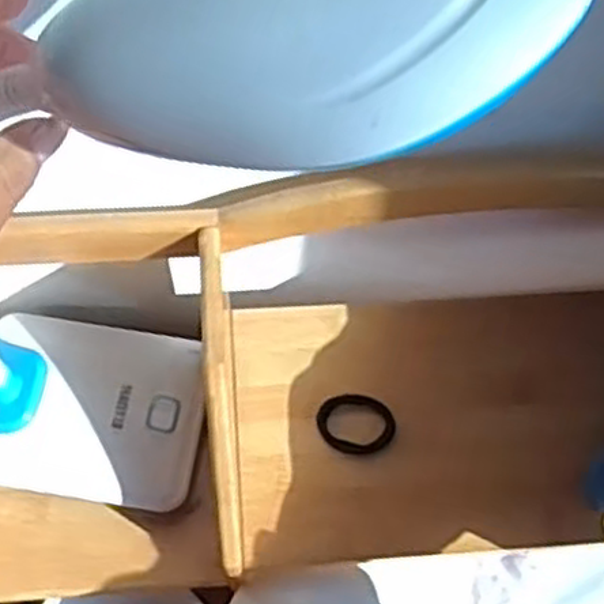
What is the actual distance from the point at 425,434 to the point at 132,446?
0.565ft

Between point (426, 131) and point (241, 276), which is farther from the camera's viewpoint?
point (241, 276)

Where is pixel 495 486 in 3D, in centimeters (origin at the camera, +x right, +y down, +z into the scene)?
(10.8, 10.3, 51.5)

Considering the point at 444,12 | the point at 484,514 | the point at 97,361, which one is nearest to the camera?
the point at 444,12

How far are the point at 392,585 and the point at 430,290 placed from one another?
19.6 centimetres

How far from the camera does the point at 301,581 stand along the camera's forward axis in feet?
1.673

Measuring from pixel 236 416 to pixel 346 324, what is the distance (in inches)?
3.48

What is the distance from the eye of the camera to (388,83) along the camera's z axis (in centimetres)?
20.2

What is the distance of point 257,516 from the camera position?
1.666ft

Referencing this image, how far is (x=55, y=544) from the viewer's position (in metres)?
0.545

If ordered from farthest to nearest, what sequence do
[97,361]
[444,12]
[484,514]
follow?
[97,361], [484,514], [444,12]

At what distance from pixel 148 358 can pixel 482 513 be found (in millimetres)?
219

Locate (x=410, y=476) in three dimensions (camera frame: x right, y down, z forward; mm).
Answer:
(61, 98, 519)

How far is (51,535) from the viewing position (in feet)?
1.795

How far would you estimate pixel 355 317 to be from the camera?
1.870 feet

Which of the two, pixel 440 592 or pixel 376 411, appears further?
pixel 440 592

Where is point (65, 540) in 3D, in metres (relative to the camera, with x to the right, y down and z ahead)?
(-0.140, 0.142, 0.546)

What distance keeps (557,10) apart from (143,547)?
1.427 ft

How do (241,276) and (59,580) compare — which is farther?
(241,276)

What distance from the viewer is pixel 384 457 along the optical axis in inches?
20.58

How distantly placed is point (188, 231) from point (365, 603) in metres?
0.225

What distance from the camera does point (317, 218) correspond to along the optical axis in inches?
19.21

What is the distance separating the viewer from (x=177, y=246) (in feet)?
1.618
